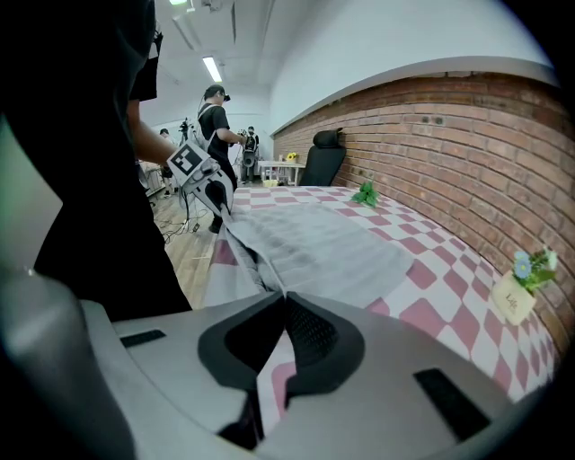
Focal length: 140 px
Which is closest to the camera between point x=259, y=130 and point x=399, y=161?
point x=399, y=161
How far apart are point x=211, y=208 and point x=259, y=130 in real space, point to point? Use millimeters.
4620 mm
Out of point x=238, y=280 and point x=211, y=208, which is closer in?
point x=238, y=280
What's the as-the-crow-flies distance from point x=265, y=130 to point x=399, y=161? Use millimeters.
4427 mm
